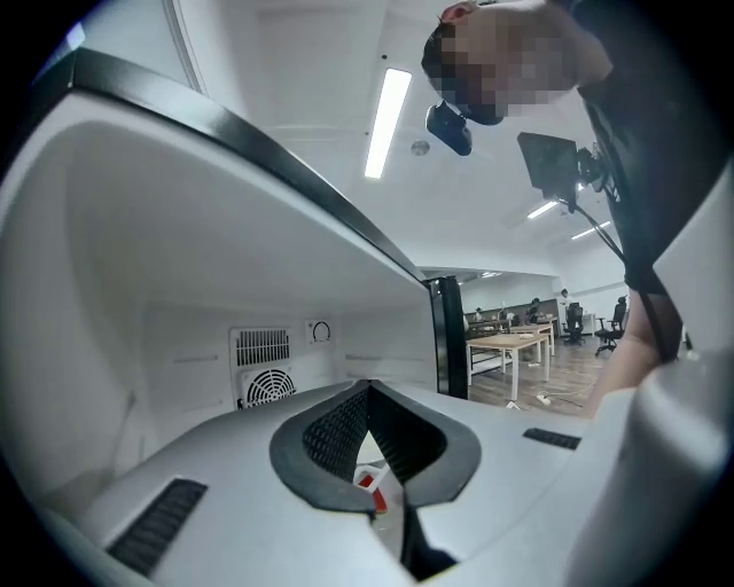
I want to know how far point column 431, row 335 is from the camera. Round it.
Around 29 cm.
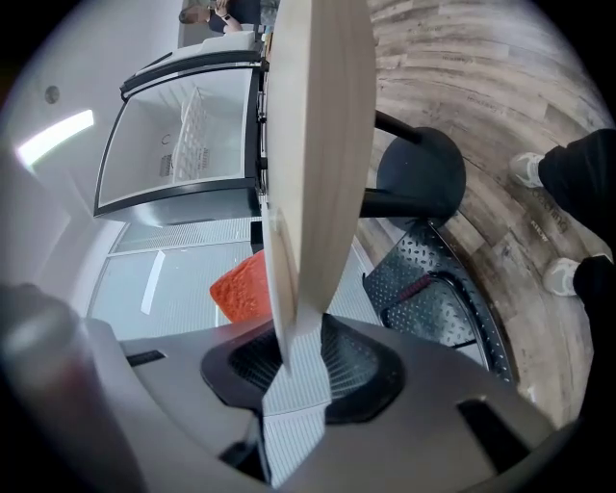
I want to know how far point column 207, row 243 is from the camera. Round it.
Around 98 cm.
